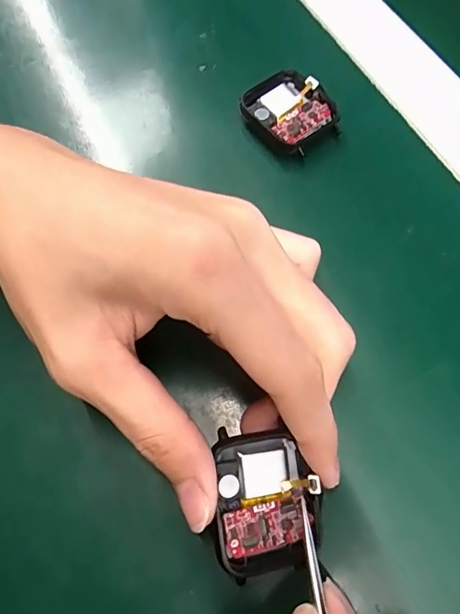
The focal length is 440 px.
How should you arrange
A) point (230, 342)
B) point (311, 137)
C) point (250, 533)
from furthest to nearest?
point (311, 137), point (250, 533), point (230, 342)

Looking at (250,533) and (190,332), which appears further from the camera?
(190,332)

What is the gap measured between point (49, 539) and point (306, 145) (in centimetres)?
20.4

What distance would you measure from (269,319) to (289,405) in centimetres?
2.9

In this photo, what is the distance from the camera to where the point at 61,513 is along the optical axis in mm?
171

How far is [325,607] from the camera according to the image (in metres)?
0.13

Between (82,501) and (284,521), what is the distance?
3.11 inches

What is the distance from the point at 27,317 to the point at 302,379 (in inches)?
3.49

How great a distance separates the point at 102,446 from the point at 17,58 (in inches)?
8.93

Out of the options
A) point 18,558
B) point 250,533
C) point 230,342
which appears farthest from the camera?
point 18,558

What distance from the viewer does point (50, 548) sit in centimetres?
16.6

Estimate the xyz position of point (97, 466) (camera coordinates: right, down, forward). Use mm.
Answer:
(-52, 63, 173)

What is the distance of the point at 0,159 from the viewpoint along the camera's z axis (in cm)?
15.5

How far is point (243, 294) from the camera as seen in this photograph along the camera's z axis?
0.12 m

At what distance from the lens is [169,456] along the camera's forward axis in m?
0.14

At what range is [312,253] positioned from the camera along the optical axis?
0.17 meters

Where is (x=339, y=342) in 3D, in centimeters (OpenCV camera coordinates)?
(3.6, 1.2, 14.4)

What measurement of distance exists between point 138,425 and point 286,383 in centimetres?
4.8

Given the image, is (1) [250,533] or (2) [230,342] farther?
(1) [250,533]

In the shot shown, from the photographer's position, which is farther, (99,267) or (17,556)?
(17,556)

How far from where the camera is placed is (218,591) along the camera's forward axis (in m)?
0.15

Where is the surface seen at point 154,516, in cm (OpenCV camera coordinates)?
(-2.9, 8.0, 16.6)

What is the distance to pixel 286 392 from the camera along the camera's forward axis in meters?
0.13
